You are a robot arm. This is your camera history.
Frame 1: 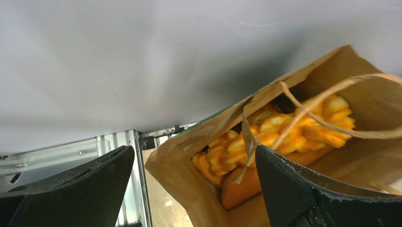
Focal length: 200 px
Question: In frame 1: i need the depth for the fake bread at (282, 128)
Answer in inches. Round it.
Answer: 11 inches

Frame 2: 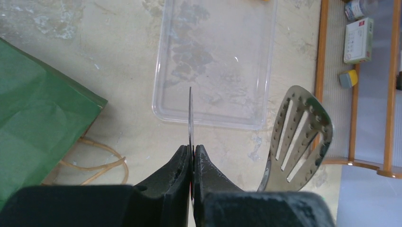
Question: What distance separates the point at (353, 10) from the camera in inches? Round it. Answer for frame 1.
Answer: 7 inches

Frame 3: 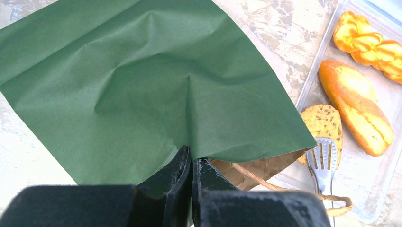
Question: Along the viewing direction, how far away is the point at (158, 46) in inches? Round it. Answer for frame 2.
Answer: 14 inches

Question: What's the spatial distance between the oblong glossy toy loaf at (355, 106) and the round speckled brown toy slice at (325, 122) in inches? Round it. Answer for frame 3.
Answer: 2 inches

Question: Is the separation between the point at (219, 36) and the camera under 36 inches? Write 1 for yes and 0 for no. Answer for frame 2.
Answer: 1

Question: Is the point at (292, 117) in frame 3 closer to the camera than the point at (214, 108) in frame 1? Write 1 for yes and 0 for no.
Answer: 1

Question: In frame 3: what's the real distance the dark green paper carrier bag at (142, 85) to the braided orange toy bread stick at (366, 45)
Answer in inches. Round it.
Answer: 16 inches

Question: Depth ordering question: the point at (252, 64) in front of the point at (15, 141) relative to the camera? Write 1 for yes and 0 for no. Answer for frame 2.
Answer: 0

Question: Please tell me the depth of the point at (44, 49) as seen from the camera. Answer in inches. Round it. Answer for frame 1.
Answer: 5 inches

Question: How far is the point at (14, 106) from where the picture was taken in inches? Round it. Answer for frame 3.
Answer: 11 inches

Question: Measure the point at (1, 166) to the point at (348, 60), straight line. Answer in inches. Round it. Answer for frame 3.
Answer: 24 inches

